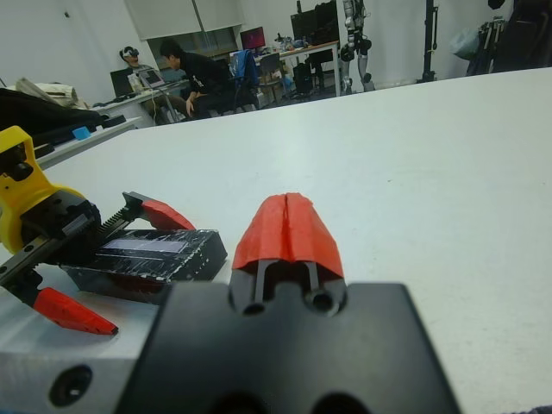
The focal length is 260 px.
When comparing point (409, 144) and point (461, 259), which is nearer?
point (461, 259)

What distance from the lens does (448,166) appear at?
0.264 metres

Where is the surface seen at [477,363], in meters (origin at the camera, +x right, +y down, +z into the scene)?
(0.083, 0.061, 0.110)

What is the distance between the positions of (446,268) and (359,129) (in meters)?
0.315

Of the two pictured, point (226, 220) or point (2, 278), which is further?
point (226, 220)

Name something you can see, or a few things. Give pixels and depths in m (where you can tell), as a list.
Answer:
- lid (151, 252): 0.190 m
- person (207, 74)

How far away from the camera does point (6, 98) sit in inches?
34.06

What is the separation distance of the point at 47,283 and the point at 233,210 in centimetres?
18.2

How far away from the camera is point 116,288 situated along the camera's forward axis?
190 mm

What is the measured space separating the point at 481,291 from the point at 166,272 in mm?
185

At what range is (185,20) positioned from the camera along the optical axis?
3.359 metres

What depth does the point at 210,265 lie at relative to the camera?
0.191m

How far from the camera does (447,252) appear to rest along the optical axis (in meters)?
0.167

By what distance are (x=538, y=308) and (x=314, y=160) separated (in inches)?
10.72

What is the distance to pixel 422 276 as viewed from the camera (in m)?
0.155

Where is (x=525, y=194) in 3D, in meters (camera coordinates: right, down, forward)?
(0.190, -0.023, 0.200)

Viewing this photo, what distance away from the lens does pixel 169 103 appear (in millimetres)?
2663

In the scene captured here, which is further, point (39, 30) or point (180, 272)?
point (39, 30)
